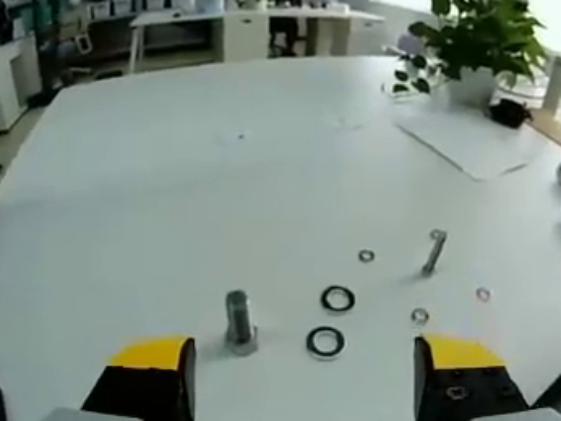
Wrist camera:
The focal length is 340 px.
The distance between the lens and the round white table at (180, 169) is 53.5 centimeters.
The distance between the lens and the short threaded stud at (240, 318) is 26.8 centimeters.
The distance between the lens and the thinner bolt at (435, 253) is 34.5 centimeters.
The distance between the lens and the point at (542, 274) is 35.0 centimeters.
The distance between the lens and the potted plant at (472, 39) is 72.7 centimeters.
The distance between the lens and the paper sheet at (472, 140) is 66.3 centimeters.
